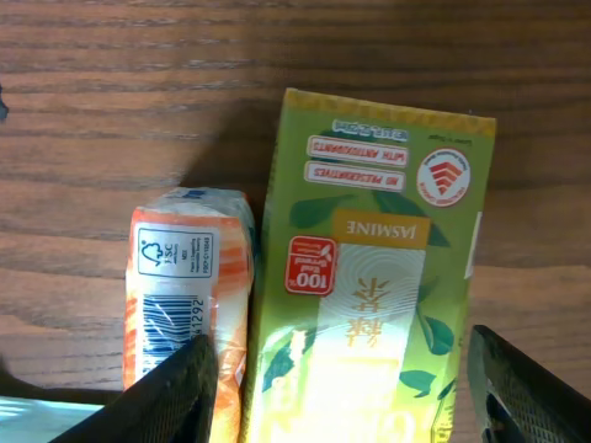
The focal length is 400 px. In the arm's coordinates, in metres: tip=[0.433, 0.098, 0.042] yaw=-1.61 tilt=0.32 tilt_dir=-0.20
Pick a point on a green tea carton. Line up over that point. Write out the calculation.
Green tea carton: at (379, 170)
Going straight down, the gripper lands at: (330, 346)
Gap right in the picture ≈ 0.011 m
Gap up in the picture ≈ 0.046 m
Picture right, in the arm's axes = (cos(yaw), sin(yaw)) = (cos(-1.61), sin(-1.61)) = (-0.039, -0.999)
Picture up, in the arm's axes = (-sin(yaw), cos(yaw)) = (0.999, -0.039)
Move = gap right * picture right + gap up * picture up = 0.011 * (-0.039, -0.999) + 0.046 * (0.999, -0.039) = (0.046, -0.013) m
Goal = tip + move = (0.433, 0.098) + (0.046, -0.013) = (0.479, 0.085) m
Distance to move = sqrt(0.046^2 + (-0.013)^2) = 0.048 m
Already lined up (within 0.02 m)? 0.048 >= 0.02, so no
